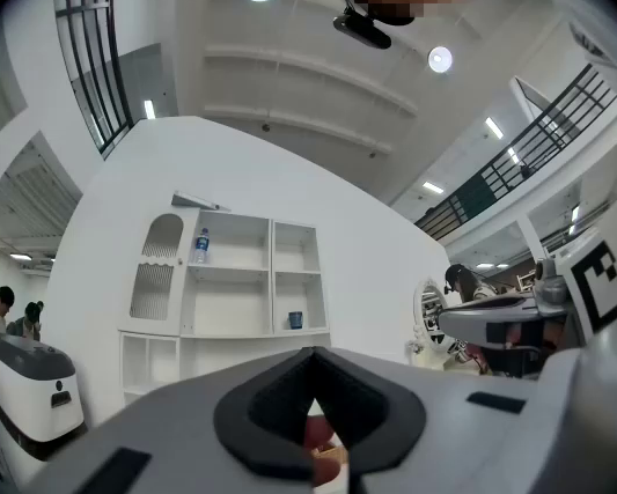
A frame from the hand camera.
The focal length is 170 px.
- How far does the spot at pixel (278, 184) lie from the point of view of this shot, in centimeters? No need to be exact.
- 148 cm
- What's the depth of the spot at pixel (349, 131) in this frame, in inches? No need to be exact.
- 164 in
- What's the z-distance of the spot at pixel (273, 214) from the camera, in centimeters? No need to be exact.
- 131 cm
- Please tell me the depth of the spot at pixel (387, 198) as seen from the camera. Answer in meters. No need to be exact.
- 4.92 m
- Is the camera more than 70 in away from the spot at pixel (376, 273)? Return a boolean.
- False
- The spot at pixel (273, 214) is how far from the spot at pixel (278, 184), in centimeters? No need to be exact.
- 35 cm
